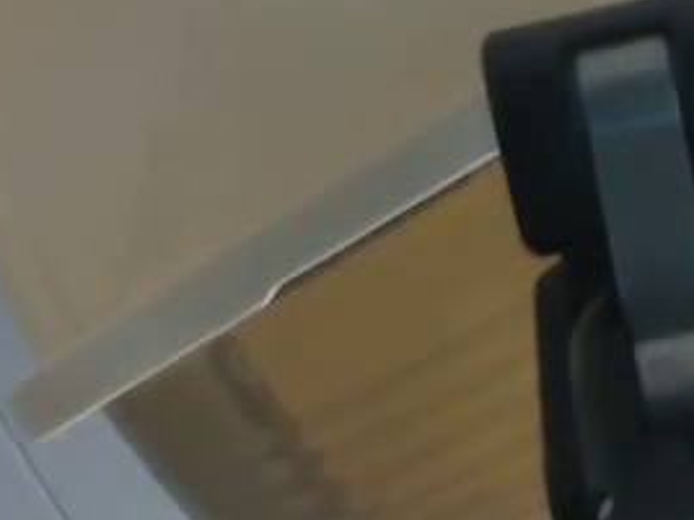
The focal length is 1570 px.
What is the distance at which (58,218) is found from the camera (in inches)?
12.88

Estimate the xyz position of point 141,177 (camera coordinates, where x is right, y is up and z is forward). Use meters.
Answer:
(-0.040, 0.016, 0.312)

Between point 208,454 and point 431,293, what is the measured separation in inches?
2.58

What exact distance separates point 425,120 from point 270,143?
0.032 m

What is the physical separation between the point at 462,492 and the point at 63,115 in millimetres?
112

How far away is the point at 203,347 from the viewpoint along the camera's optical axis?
12.71 inches

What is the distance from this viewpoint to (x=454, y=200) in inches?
11.80

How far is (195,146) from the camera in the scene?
30.5 centimetres

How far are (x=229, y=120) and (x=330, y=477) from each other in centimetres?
7.9

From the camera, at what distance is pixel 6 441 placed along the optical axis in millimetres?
1227

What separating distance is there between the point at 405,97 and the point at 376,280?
42 millimetres

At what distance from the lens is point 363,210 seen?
0.291 metres

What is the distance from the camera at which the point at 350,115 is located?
289 millimetres

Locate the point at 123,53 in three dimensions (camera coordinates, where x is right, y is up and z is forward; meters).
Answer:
(-0.043, 0.040, 0.311)

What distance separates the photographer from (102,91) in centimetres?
31.5

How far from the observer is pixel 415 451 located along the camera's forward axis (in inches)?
12.62

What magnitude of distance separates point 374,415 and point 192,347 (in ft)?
0.129

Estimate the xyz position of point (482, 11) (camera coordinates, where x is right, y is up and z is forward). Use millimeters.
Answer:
(24, 44, 277)
